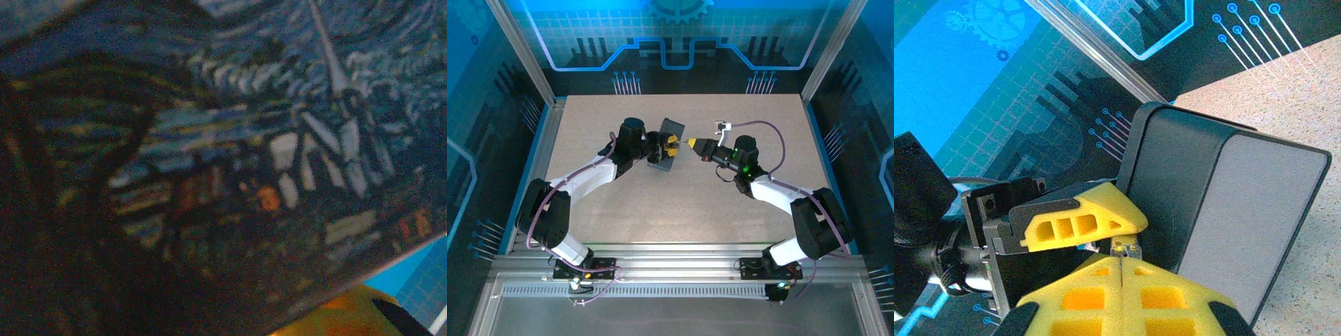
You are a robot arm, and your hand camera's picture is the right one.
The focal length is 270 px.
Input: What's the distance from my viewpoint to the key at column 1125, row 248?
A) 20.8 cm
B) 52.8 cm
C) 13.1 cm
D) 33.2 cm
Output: C
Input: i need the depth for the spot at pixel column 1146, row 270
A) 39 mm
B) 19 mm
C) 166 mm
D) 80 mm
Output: D
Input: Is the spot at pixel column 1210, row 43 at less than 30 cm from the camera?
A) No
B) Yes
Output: A
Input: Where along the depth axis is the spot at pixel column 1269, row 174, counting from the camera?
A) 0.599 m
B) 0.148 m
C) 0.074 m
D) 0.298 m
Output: B
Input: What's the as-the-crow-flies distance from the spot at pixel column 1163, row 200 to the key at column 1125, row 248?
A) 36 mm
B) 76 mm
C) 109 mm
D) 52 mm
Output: A
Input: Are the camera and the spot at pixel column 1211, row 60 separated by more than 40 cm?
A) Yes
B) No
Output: A
